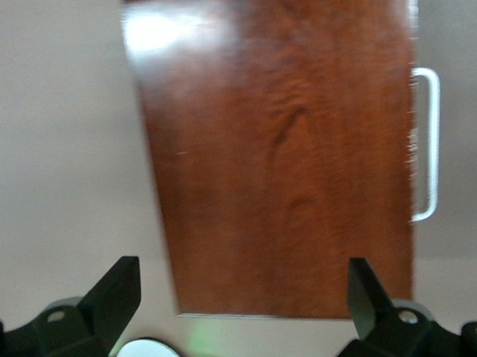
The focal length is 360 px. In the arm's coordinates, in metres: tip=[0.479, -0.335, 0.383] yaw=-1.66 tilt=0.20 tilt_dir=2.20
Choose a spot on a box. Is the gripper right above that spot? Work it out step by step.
Box: at (282, 139)
Where the gripper would land: (283, 165)
Gap right in the picture ~ 0.001 m
Gap up in the picture ~ 0.026 m
Picture right, in the arm's axes = (cos(yaw), sin(yaw)) = (cos(-1.66), sin(-1.66)) = (-0.089, -0.996)
Picture up, in the arm's axes = (-sin(yaw), cos(yaw)) = (0.996, -0.089)
Move = gap right * picture right + gap up * picture up = 0.001 * (-0.089, -0.996) + 0.026 * (0.996, -0.089) = (0.026, -0.003) m
New position = tip + move = (0.479, -0.335) + (0.026, -0.003) = (0.505, -0.338) m
Distance to move = sqrt(0.026**2 + (-0.003)**2) = 0.026 m
Lined up (within 0.02 m)? 0.026 >= 0.02, so no
